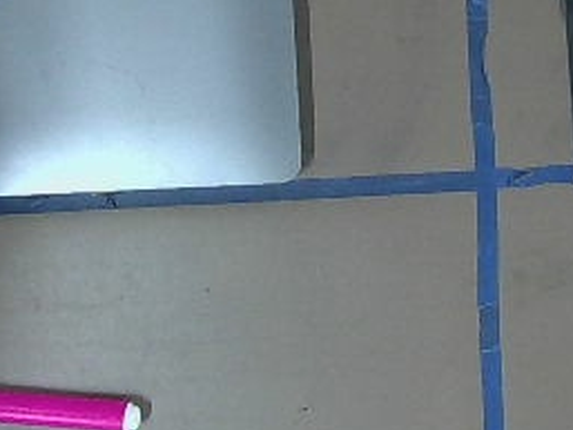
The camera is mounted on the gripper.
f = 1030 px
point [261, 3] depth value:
48.6 centimetres
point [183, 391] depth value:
52.1 centimetres
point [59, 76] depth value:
50.0 centimetres
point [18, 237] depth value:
51.9 centimetres
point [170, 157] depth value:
50.0 centimetres
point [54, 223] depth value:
51.6 centimetres
